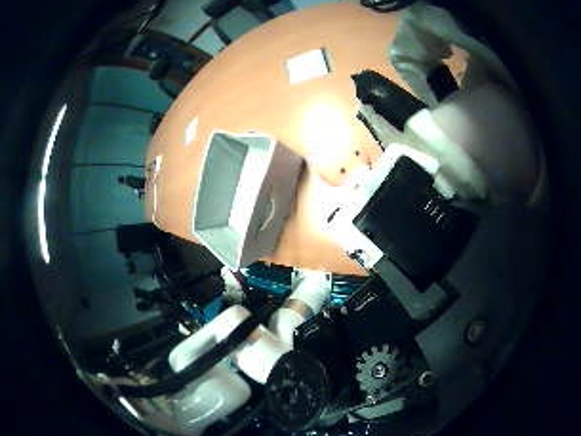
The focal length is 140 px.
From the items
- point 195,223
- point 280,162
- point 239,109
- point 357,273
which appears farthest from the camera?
point 239,109

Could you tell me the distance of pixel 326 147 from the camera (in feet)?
0.869

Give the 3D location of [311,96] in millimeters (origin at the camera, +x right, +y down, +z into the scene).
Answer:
(68, -380, 355)

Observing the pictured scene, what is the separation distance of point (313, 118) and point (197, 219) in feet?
1.591

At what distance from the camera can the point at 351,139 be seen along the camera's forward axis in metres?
0.251

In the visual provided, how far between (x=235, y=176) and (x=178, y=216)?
2.304 ft

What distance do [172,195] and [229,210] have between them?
74.1 centimetres

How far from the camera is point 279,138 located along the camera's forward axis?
0.423m

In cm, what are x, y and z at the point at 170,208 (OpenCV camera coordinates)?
(-93.8, -6.8, 90.5)

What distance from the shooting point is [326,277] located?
1.419ft

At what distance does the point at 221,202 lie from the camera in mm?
482

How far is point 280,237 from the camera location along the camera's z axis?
0.462m

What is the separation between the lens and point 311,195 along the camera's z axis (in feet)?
1.310

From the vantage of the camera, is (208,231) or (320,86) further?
(208,231)

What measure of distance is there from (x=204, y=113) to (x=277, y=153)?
74.7 cm

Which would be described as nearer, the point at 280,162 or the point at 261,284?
the point at 280,162

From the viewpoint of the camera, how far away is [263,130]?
445mm

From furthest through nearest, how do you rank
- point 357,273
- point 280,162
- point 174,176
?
point 174,176, point 357,273, point 280,162

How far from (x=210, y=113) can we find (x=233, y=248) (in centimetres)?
72.5

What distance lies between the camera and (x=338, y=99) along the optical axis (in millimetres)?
324

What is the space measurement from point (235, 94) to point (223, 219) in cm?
58.7

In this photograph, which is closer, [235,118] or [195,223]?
[195,223]

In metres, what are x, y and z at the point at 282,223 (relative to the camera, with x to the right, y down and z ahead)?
(-0.024, 0.018, 0.449)
